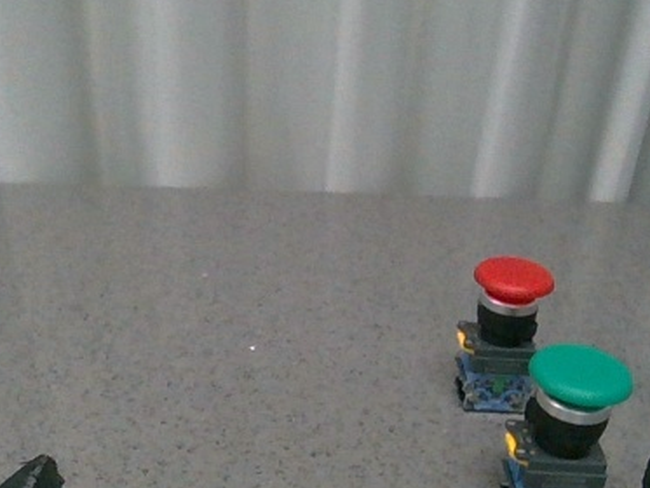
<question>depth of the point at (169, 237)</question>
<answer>Approximately 22.4 inches</answer>
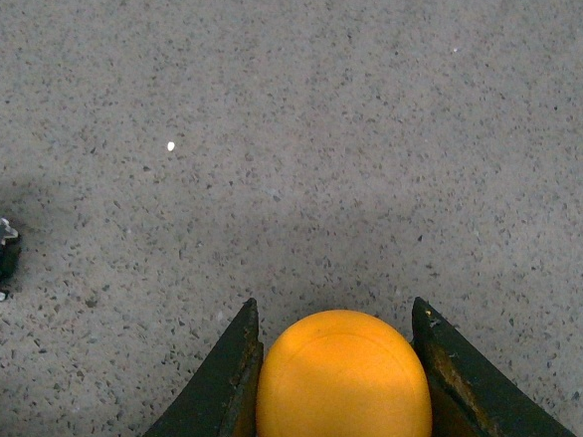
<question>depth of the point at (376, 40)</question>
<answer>Approximately 9.4 inches</answer>
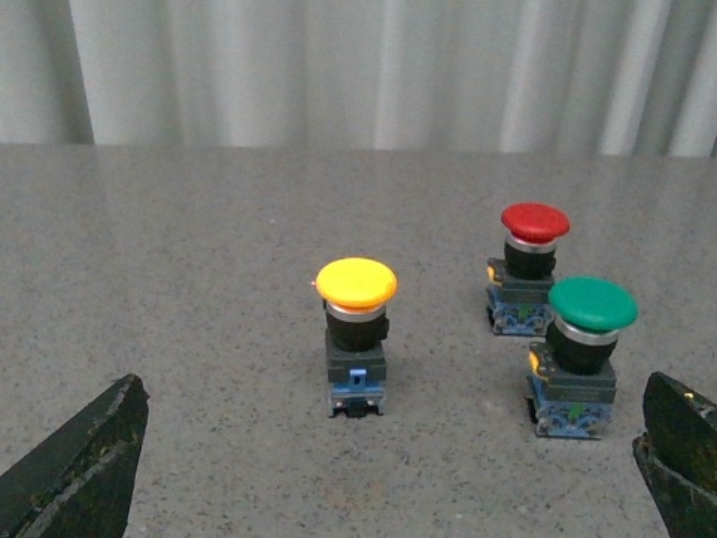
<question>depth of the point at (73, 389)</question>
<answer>Approximately 12.5 inches</answer>
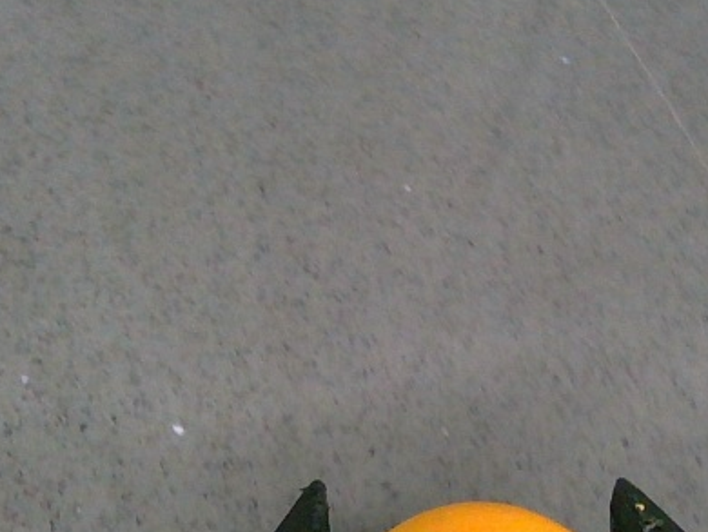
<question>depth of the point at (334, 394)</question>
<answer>Approximately 10.4 inches</answer>
